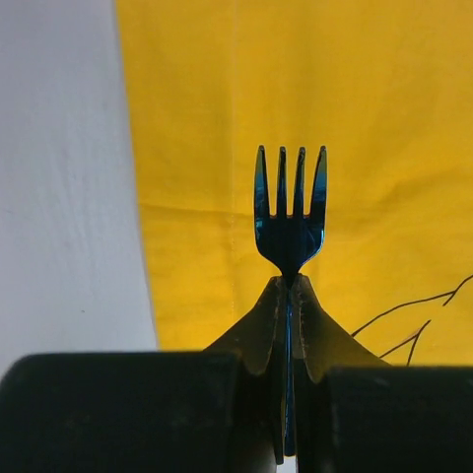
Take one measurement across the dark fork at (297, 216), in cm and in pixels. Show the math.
True size ≈ 2.4 cm
Edge pixels: (254, 216), (324, 216)
Size in pixels = 324 − 254 = 70 px
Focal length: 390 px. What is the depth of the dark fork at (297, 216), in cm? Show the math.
Depth = focal length × true size / size in pixels = 390 × 2.4 / 70 = 13.4 cm
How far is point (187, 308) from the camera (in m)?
0.212
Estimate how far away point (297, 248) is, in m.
0.133
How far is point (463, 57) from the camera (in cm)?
17.4
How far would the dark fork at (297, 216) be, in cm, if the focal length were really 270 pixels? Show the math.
Depth = focal length × true size / size in pixels = 270 × 2.4 / 70 = 9.3 cm
